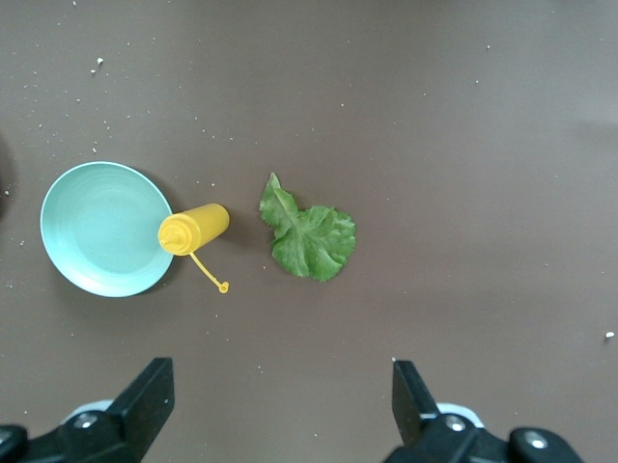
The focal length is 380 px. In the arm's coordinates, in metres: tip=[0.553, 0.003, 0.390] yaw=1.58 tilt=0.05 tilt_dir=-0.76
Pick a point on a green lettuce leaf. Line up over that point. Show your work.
Green lettuce leaf: pixel (314, 243)
Going straight down, the gripper lands at: (311, 233)
Gap right in the image ≈ 0.004 m
Gap up in the image ≈ -0.015 m
Image right, in the arm's axes = (cos(yaw), sin(yaw)) = (cos(1.58), sin(1.58)) = (-0.009, 1.000)
Image up, in the arm's axes = (-sin(yaw), cos(yaw)) = (-1.000, -0.009)
Move = gap right × image right + gap up × image up = 0.004 × (-0.009, 1.000) + (-0.015) × (-1.000, -0.009) = (0.015, 0.004) m
New position = tip + move = (0.553, 0.003) + (0.015, 0.004) = (0.568, 0.007) m
Length of the move = √(0.015² + 0.004²) = 0.016 m
Lined up already (within 0.02 m)? 0.016 < 0.02, so yes
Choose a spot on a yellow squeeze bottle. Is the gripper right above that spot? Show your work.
Yellow squeeze bottle: pixel (187, 231)
Going straight down, the gripper lands at: (311, 233)
Gap right in the image ≈ -0.130 m
Gap up in the image ≈ 0.026 m
Image right, in the arm's axes = (cos(yaw), sin(yaw)) = (cos(1.58), sin(1.58)) = (-0.009, 1.000)
Image up, in the arm's axes = (-sin(yaw), cos(yaw)) = (-1.000, -0.009)
Move = gap right × image right + gap up × image up = -0.130 × (-0.009, 1.000) + 0.026 × (-1.000, -0.009) = (-0.025, -0.130) m
New position = tip + move = (0.553, 0.003) + (-0.025, -0.130) = (0.528, -0.127) m
Length of the move = √((-0.025)² + (-0.130)²) = 0.132 m
Lined up (within 0.02 m)? 0.132 ≥ 0.02, so no
